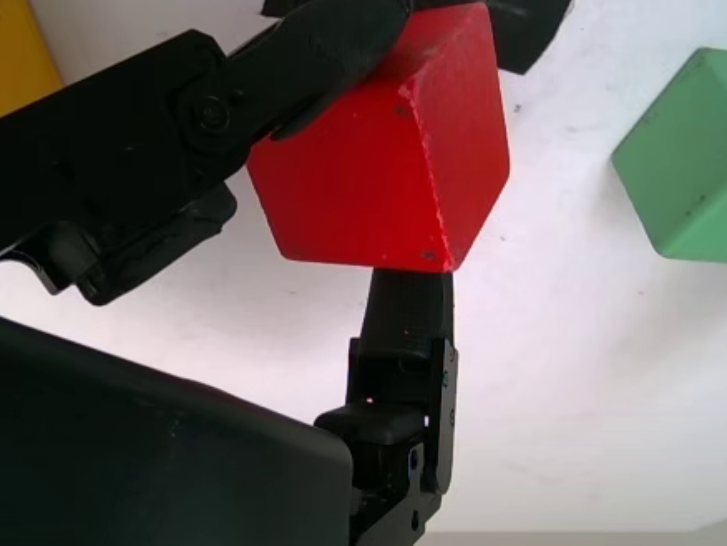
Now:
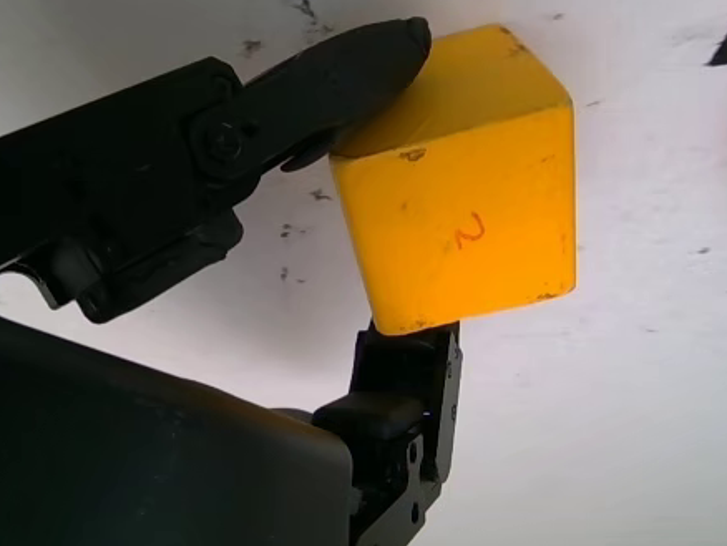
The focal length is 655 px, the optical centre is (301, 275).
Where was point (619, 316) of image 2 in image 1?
[269, 283]
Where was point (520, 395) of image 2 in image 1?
[192, 360]
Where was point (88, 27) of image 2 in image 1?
out of view
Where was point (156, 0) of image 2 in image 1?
out of view
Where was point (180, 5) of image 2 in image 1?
out of view
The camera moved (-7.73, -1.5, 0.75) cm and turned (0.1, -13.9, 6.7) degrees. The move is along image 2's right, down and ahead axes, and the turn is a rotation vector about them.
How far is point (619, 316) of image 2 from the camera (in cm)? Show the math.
Same point in image 1: (269, 283)
Lens distortion: small
With the camera's turn undone = (269, 283) rotated by (-0.1, 13.9, -6.7) degrees = (430, 279)
Shift in x = 430 − 619 = -189 px
Pixels from centre = 430 − 301 = 129 px
Depth = (focal length × move right − pixels from centre × move ahead) ÷ shift = (655 × (-7.73) − 129 × 0.75) ÷ (-189) = (-5063.15 − 96.75) ÷ (-189) = -5159.9 ÷ (-189) = 27.3 cm
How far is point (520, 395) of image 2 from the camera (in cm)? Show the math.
Same point in image 1: (192, 360)
Lens distortion: small
With the camera's turn undone = (192, 360) rotated by (-0.1, 13.9, -6.7) degrees = (362, 363)
Shift in x = 362 − 520 = -158 px
Pixels from centre = 362 − 301 = 61 px
Depth = (focal length × move right − pixels from centre × move ahead) ÷ shift = (655 × (-7.73) − 61 × 0.75) ÷ (-158) = (-5063.15 − 45.75) ÷ (-158) = -5108.9 ÷ (-158) = 32.3 cm
